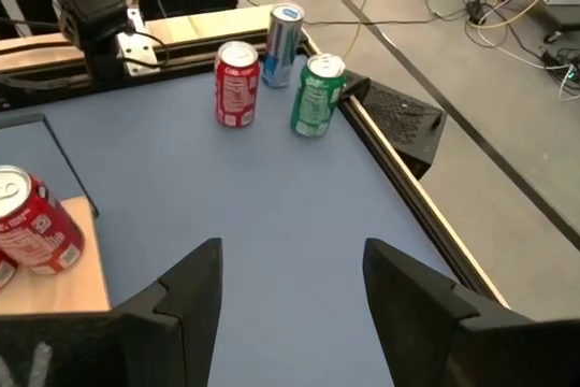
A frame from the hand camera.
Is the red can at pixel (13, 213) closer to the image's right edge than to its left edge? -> No.
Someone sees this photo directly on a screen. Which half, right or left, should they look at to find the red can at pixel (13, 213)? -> Left.
